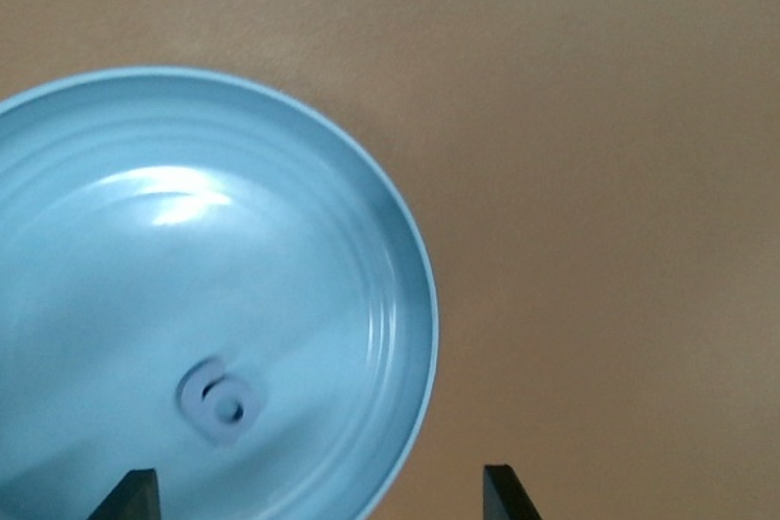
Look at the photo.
### how far left right up down to get on the blue plate near (x=134, y=239)
Use cm. Answer in a sentence.
The in-plane displacement between the gripper axis and the blue plate near (x=134, y=239) amounts to 7.0 centimetres left and 6.8 centimetres up.

### After a 10 centimetres push forward along its pointing axis, is the end effector still shy of the blue plate near (x=134, y=239)? (yes/no)
no

